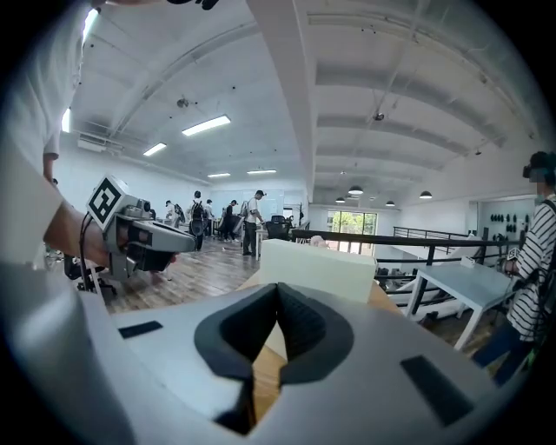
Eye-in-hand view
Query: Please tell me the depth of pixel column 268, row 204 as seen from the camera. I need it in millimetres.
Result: 5485
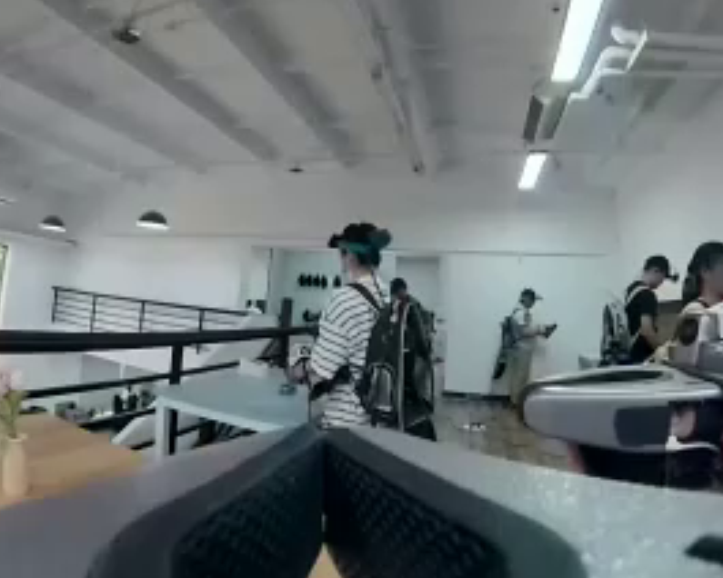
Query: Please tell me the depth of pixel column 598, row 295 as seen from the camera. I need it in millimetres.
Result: 5863
